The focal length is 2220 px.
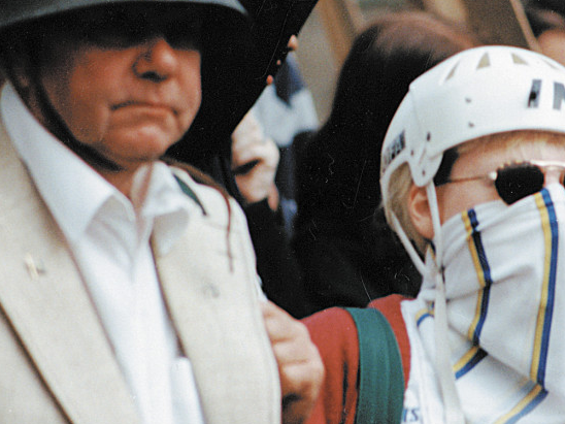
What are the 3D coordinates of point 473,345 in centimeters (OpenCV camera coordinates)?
(42, 29, 484)

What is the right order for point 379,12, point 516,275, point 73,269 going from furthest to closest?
point 379,12
point 516,275
point 73,269

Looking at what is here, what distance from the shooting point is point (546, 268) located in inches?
186

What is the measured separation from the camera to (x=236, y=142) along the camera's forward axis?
5.24 metres

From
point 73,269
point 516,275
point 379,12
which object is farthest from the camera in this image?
point 379,12

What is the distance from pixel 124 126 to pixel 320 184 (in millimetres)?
1618

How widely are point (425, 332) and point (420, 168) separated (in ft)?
1.25

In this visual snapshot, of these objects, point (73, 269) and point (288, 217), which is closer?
point (73, 269)

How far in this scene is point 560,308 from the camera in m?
4.71

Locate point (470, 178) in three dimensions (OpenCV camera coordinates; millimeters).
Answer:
(414, -72, 4882)

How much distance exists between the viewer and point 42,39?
3.92 m

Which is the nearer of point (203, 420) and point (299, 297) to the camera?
point (203, 420)

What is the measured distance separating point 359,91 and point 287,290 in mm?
615

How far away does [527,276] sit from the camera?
4.74m

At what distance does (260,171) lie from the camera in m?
5.40

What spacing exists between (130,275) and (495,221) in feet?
3.83

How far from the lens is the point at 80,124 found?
12.8ft

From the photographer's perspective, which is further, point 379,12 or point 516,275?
point 379,12

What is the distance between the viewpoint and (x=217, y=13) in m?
4.21

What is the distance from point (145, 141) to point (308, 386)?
0.61 metres

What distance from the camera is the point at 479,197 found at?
4.86 meters

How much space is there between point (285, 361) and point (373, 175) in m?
1.23

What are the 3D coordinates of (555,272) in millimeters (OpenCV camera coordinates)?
(582, 130, 4735)
